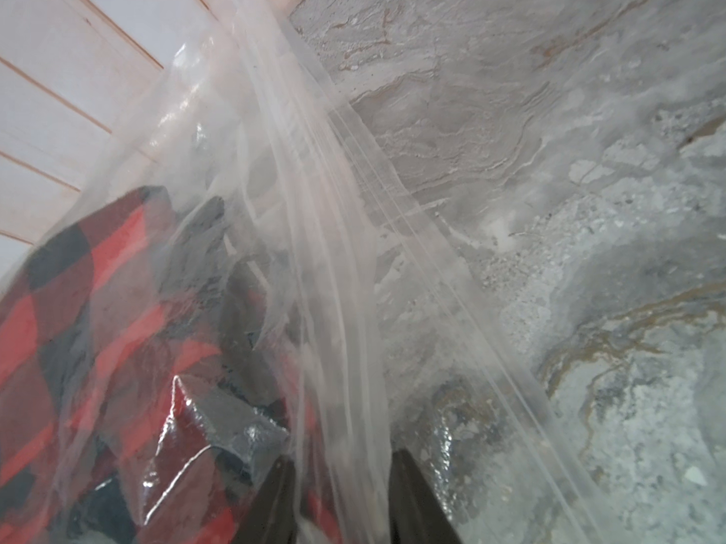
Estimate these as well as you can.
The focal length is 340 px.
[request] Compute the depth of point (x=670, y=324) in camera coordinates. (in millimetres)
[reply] about 140 mm
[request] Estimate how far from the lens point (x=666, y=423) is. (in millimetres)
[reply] about 133 mm
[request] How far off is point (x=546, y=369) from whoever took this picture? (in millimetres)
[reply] about 152 mm
